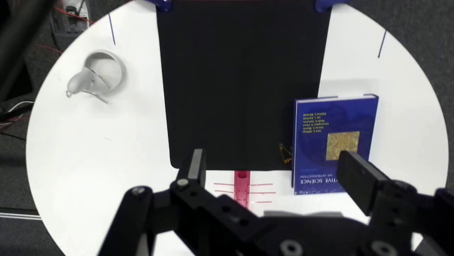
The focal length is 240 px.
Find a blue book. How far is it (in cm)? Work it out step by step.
Position in the image: (335, 120)
Endpoints: (293, 143), (370, 145)
Apparent size = √((370 − 293)² + (145 − 143)²) = 77 px
True size ≈ 18.5 cm
Depth = focal length × true size / apparent size = 240 × 18.5 / 77 = 57.7 cm
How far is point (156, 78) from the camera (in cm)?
57.9
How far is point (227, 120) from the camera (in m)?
0.610
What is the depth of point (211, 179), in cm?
68.5
